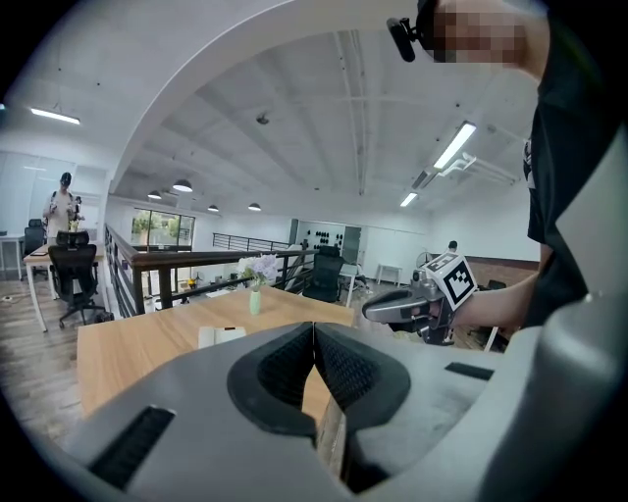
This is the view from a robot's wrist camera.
(1) How far is pixel column 416, row 170 from where the picture was taken (feet)? Just the number.
Solution: 9.9
(2) Let me know the depth of pixel column 240, row 136. Use feet. Just the number.
Solution: 9.7
(3) Could you estimate how far pixel column 384, row 197 is from the camera (feet)? Just the number.
Solution: 17.0
(4) How far is pixel column 427, row 321 away from pixel column 261, row 128 (feet)? Just the number.
Solution: 13.5
